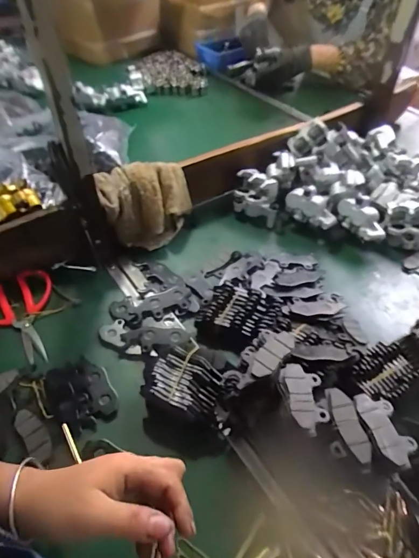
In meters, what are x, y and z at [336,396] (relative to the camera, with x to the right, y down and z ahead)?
(0.133, 0.123, 0.401)

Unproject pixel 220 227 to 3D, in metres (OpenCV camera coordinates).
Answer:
(0.021, -0.099, 0.726)

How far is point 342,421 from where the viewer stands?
0.383 meters

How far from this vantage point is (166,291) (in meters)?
0.584

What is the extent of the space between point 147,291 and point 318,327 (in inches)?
10.30

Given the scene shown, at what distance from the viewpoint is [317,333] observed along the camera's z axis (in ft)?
1.708

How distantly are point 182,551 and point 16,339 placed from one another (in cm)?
34.6

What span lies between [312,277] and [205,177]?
10.63 inches

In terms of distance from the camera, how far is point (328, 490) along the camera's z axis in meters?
0.402

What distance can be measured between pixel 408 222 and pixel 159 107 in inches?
29.38

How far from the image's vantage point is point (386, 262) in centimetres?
66.2

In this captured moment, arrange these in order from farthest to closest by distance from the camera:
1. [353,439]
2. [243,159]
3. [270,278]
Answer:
[243,159] → [270,278] → [353,439]

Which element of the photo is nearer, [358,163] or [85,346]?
[85,346]

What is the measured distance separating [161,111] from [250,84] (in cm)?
34.4

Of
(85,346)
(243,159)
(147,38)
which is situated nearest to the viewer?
(85,346)

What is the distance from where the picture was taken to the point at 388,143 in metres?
0.810

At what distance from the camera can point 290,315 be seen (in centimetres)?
55.3

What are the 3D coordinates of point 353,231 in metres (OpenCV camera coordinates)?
(0.255, -0.085, 0.678)

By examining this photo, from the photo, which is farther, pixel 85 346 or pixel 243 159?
pixel 243 159

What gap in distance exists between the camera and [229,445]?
0.441 m

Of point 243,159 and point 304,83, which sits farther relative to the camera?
point 304,83

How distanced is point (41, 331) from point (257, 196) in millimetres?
442

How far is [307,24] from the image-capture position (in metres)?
1.273
